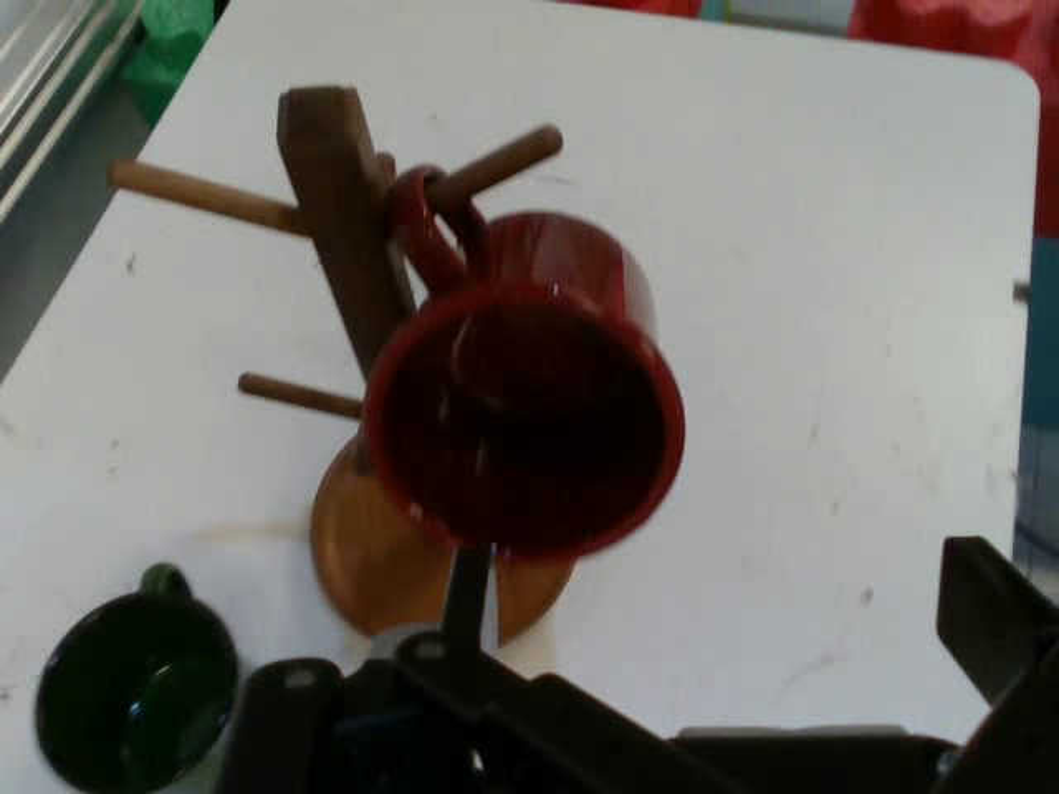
A point further along the ray from the green mug at (141,679) past the red mug at (523,409) lies on which side of the red mug at (523,409), right or left?
a) right
b) left
Answer:
a
If the image is rotated 180 degrees, which side of the green mug at (141,679) does the red mug at (523,409) end up on: right or left?
a) left
b) right
Answer:
a
